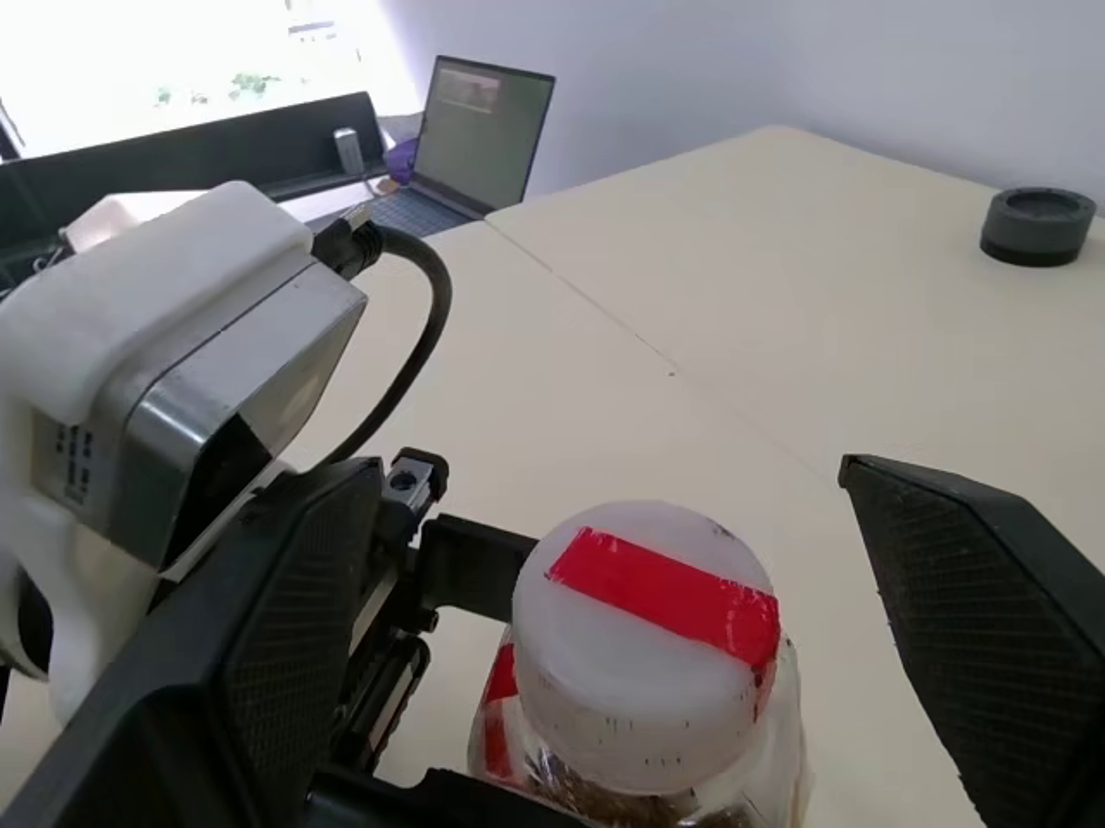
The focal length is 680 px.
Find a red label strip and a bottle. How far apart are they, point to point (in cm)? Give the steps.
Red label strip: at (696, 604), depth ≈ 9.0 cm
Bottle: at (639, 708), depth ≈ 8.1 cm
Gap across the image ≈ 1.3 cm
Depth gap = 9.0 − 8.1 = 0.9 cm
Total distance = √(gap across the image² + depth gap²) = √(1.3² + 0.9²) = 1.6 cm
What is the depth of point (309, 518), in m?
0.074
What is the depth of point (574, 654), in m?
0.086
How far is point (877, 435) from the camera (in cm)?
36.7
